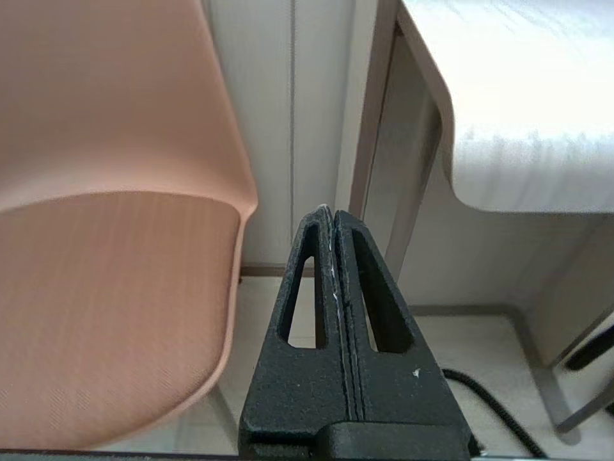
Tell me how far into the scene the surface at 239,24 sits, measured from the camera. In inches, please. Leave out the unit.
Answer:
24.2
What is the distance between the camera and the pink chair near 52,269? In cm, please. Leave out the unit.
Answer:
53.2
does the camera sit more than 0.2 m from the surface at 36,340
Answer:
yes
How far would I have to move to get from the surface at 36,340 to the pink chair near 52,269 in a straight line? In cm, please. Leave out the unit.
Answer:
10.1
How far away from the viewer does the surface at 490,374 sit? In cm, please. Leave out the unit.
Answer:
99.0
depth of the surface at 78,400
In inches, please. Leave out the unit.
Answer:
16.9
